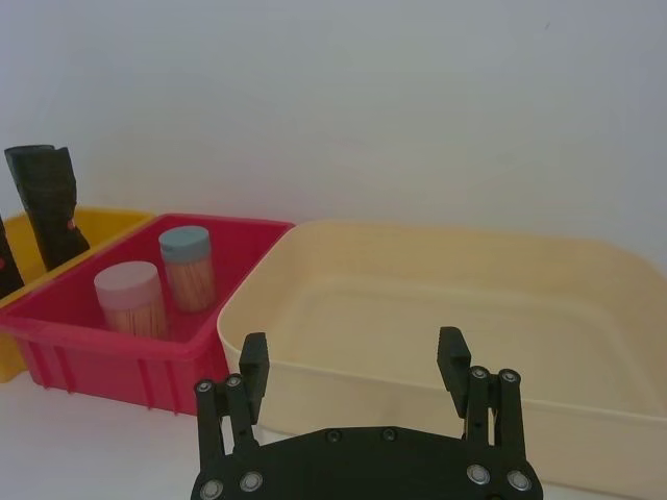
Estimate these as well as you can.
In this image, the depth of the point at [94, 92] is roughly 53.3 cm.
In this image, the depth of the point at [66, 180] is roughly 42.8 cm.
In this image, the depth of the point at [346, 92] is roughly 44.9 cm.
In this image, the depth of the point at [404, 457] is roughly 10.6 cm.
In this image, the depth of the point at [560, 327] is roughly 38.3 cm.
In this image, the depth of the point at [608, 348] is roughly 35.5 cm.
